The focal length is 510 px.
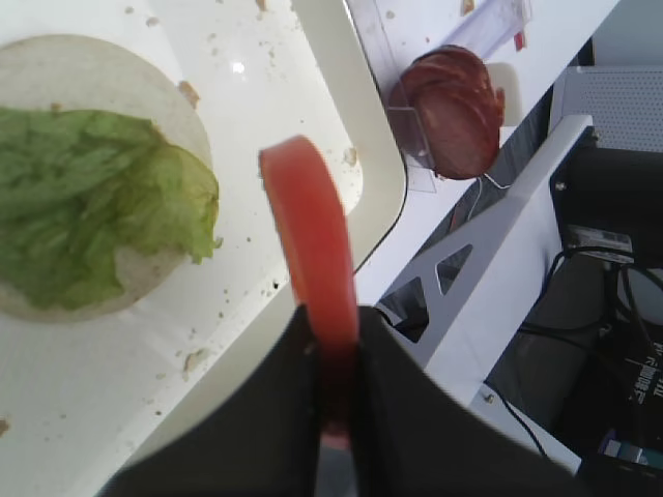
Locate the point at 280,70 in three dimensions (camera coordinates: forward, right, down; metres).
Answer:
(0.235, -0.024, -0.071)

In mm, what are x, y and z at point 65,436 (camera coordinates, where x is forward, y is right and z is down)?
(196, -102, 81)

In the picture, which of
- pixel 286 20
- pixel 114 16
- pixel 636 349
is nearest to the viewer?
pixel 114 16

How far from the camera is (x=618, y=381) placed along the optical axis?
2782 millimetres

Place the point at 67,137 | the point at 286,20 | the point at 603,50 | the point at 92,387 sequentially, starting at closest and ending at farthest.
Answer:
the point at 67,137 < the point at 92,387 < the point at 286,20 < the point at 603,50

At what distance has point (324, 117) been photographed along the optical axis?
260 millimetres

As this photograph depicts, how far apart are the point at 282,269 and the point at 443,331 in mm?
278

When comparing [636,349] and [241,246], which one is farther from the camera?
[636,349]

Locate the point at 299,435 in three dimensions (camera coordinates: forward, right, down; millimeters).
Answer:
(67, -4, 28)

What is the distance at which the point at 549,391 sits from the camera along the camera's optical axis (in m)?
2.597

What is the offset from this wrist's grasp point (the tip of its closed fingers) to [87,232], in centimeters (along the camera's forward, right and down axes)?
(4.6, -8.1, -2.5)

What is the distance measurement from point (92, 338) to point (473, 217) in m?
0.356

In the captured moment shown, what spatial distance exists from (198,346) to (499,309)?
334 millimetres

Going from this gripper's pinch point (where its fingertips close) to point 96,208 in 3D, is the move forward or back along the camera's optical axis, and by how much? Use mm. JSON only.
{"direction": "forward", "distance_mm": 47}

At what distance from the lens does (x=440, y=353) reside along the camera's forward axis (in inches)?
19.90

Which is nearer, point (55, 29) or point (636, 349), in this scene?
point (55, 29)

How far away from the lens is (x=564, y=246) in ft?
1.488

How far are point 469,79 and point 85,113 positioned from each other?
173 mm

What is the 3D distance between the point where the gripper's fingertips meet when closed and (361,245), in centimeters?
15.3

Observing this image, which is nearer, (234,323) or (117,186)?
(117,186)

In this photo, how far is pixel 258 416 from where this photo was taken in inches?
2.84

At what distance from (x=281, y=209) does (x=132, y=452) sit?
17.1cm

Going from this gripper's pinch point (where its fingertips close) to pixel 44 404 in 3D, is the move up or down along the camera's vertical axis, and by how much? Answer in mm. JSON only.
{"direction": "down", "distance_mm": 38}

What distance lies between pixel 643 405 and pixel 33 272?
123.91 inches

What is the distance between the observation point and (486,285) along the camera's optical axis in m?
0.456

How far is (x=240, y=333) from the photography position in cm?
24.8

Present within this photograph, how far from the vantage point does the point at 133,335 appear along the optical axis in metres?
0.208
